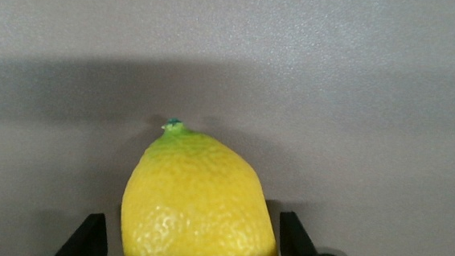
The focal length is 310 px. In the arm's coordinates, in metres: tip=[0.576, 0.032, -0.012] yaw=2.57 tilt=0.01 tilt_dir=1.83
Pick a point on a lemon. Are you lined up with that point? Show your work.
Lemon: pixel (191, 208)
Spot straight below the gripper: (193, 218)
Error right in the image ≈ 0.003 m
Error up in the image ≈ 0.033 m
Image right, in the arm's axes = (cos(yaw), sin(yaw)) = (cos(2.57), sin(2.57)) = (-0.841, 0.541)
Image up, in the arm's axes = (-sin(yaw), cos(yaw)) = (-0.541, -0.841)
Move = error right * image right + error up * image up = 0.003 * (-0.841, 0.541) + 0.033 * (-0.541, -0.841) = (-0.020, -0.026) m
Target = tip + move = (0.576, 0.032) + (-0.020, -0.026) = (0.556, 0.006) m
Length of the move = sqrt((-0.020)^2 + (-0.026)^2) = 0.033 m
Lined up (within 0.02 m)? 0.033 >= 0.02, so no
